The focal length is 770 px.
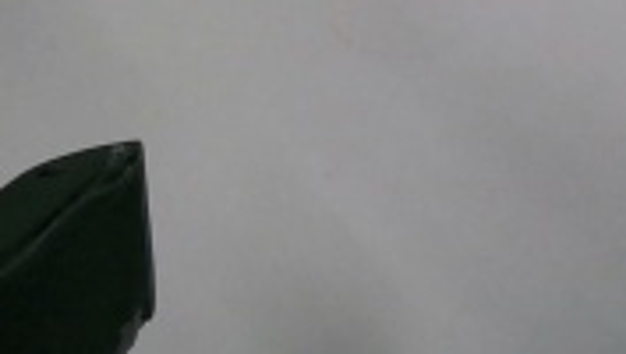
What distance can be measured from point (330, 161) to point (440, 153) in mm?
24

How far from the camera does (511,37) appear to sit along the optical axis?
0.568 feet

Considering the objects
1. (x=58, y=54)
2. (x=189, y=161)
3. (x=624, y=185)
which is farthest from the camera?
(x=58, y=54)

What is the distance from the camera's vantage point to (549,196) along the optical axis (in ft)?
0.486

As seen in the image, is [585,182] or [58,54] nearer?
[585,182]

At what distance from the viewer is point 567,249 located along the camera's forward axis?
14.1cm

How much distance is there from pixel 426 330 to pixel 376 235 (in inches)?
0.88

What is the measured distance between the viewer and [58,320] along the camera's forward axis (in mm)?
78

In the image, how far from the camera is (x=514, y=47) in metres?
0.171

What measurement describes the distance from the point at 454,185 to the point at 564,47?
0.144 feet

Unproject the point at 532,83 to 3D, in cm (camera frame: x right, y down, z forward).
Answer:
(4.9, -2.1, 16.4)

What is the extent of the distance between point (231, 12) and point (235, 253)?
0.070 metres

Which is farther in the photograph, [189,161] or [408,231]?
[189,161]

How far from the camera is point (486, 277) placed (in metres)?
0.142

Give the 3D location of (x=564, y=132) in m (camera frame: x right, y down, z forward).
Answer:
(0.053, -0.009, 0.155)

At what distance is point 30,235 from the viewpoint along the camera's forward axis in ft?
0.245

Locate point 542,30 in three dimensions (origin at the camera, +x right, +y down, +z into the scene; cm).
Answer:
(5.4, -3.4, 17.2)

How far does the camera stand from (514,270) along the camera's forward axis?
14.2 centimetres

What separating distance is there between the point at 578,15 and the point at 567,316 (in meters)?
0.075

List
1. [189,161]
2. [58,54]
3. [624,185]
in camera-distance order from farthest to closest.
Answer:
1. [58,54]
2. [189,161]
3. [624,185]

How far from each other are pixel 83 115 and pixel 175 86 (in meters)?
0.022

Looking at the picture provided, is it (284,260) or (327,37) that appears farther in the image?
(327,37)

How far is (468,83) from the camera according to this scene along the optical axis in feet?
0.553
